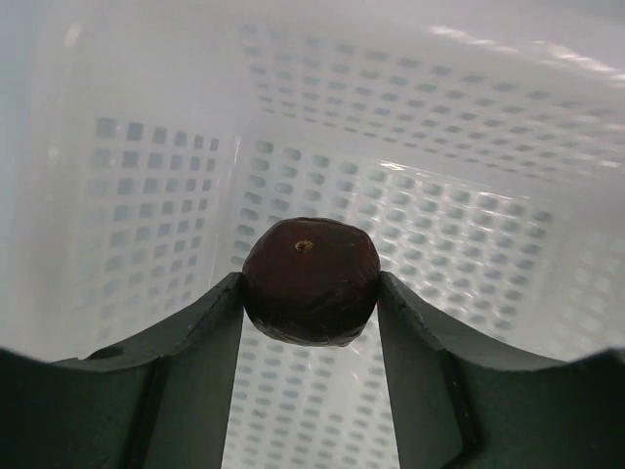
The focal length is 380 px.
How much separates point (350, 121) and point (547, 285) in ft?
0.472

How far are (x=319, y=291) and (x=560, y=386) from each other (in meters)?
0.087

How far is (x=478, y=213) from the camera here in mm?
208

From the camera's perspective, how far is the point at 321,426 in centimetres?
23.9

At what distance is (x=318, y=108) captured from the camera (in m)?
0.168

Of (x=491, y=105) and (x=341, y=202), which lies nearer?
(x=491, y=105)

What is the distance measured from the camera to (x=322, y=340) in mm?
131

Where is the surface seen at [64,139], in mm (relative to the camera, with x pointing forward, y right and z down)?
(114, -75, -28)

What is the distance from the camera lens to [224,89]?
159mm

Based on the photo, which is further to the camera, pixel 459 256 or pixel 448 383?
pixel 459 256

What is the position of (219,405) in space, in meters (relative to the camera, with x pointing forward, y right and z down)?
(0.107, -0.027, 0.049)

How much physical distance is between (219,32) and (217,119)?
0.064 metres

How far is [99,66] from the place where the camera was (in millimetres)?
113

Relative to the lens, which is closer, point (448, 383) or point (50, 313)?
point (448, 383)

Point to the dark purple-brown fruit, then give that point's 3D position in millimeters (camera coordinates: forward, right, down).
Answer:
(311,269), at (130, -1, 12)

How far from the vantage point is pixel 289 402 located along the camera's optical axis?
0.774 ft

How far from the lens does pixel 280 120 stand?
194 millimetres

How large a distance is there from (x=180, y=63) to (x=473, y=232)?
0.544 feet
